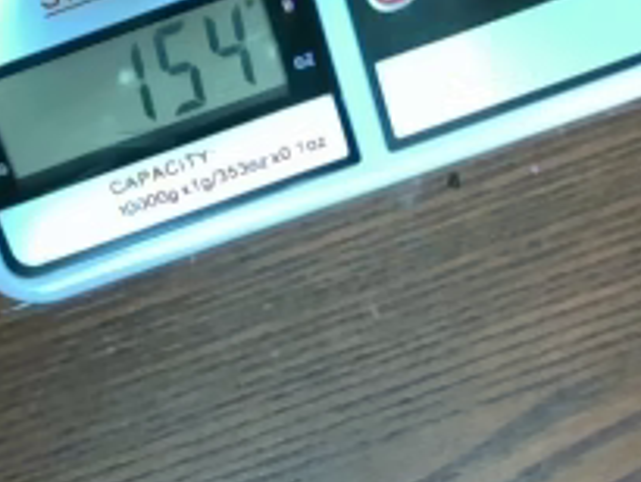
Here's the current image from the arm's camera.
Need depth of the spot at pixel (245,405) from the camera.
1) 8 inches
2) 18 inches
1
Depth of the spot at pixel (64,345) from the viewer?
1) 15 inches
2) 8 inches
2
Depth order question: does the spot at pixel (473,386) come after the spot at pixel (173,211) going away from the camera?
1) No
2) Yes
2
Straight-line distance, the spot at pixel (379,386) to the spot at pixel (245,405)?
1) 2 inches
2) 1 inch
2
camera to the spot at pixel (132,414) distance pls
1) 8 inches
2) 13 inches
1
Is the gap between the camera and the spot at pixel (267,276) smaller than 6.5 inches?
1) No
2) Yes
1
